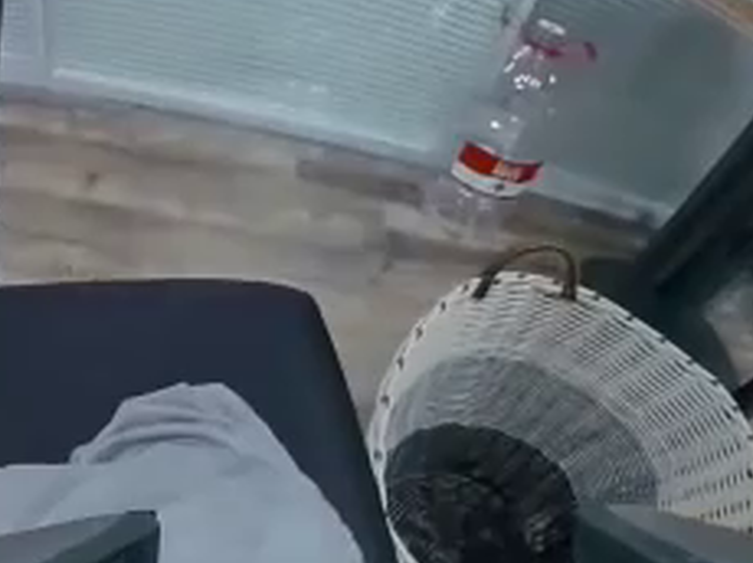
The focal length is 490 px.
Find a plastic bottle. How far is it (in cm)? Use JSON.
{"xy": [492, 168], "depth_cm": 103.2}
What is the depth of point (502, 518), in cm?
74.5
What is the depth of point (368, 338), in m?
0.93
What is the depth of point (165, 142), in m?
1.12
